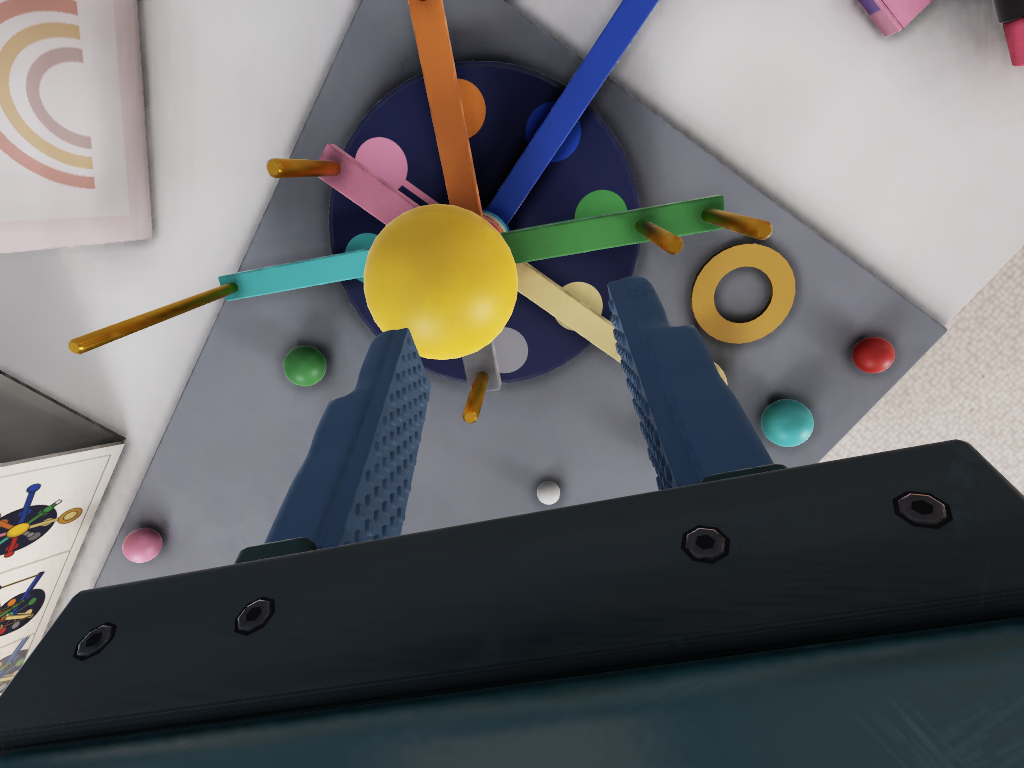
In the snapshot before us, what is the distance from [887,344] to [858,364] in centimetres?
1.8

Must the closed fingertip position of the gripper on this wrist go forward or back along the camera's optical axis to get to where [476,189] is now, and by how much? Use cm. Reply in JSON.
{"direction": "forward", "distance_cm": 11.5}

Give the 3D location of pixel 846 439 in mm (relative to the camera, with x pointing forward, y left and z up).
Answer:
(1089, -642, -107)

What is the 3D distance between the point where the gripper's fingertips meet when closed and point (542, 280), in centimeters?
14.6

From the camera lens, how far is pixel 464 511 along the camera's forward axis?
408mm

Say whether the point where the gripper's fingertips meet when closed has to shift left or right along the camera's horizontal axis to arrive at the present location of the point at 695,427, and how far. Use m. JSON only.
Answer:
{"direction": "right", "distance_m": 0.029}

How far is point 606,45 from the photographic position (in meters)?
0.27

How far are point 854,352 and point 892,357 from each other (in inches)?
0.76

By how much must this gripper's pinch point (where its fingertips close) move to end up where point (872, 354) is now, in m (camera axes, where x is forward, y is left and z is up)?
(0.180, -0.210, 0.005)

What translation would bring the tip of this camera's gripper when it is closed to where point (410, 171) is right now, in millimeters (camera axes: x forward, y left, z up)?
(155, 56, 102)

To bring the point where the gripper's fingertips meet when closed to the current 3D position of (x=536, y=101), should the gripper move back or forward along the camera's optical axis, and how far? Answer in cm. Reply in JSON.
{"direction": "forward", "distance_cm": 13.9}

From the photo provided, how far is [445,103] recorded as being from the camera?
254mm

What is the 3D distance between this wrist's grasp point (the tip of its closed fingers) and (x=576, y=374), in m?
0.22

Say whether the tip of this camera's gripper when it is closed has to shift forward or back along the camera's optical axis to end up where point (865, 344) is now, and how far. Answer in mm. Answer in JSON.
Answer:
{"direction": "forward", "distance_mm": 184}

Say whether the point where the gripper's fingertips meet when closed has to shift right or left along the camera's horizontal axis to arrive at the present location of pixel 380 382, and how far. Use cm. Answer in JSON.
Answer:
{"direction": "left", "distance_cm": 3.0}

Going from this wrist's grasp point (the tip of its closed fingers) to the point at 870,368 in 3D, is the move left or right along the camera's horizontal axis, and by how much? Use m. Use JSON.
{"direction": "right", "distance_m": 0.212}

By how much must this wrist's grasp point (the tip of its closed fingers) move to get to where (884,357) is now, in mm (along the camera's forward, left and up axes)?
(178, -216, 3)

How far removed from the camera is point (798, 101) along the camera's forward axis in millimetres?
312

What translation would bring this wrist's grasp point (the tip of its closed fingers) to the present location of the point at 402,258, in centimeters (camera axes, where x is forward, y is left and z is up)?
(1.7, 3.3, 2.5)

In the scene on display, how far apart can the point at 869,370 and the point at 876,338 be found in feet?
0.06
